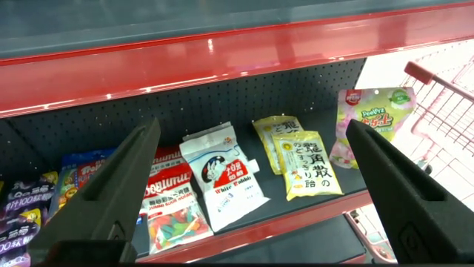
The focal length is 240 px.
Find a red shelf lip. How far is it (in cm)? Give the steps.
Position in the image: (75, 78)
Endpoints: (232, 30), (239, 77)
Size in pixels = sqrt((239 - 232)^2 + (77 - 30)^2) = 48 px
Real size ≈ 3.9 cm
Distance from the camera = focal length * real size / size in pixels = 240 * 3.9 / 48 = 19.5 cm
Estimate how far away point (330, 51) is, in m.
0.235
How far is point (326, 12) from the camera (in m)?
0.228
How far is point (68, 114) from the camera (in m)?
0.531
